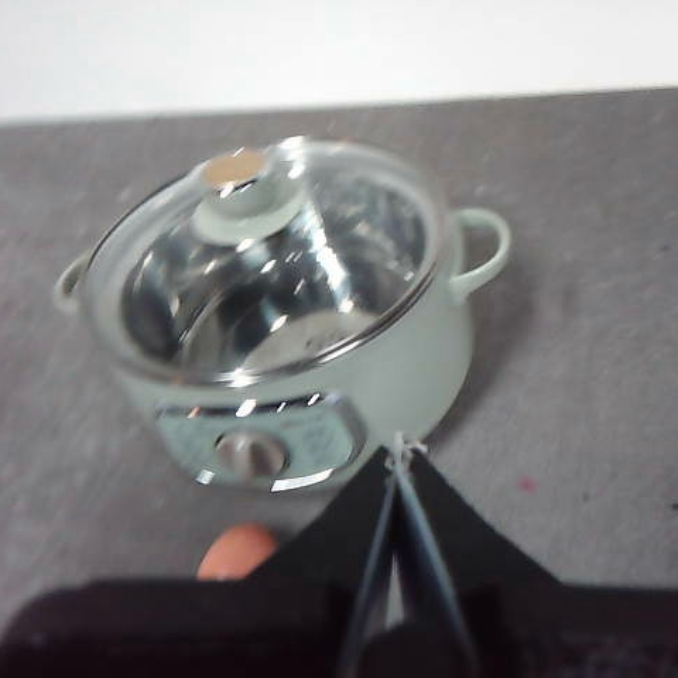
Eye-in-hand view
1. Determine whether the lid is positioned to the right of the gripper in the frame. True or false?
False
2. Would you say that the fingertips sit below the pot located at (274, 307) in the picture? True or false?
True
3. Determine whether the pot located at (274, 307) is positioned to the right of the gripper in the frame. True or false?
False
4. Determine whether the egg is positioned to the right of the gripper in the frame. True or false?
False
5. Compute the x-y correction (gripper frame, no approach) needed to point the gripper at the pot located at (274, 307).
Left: 4.1 inches, down: 3.7 inches
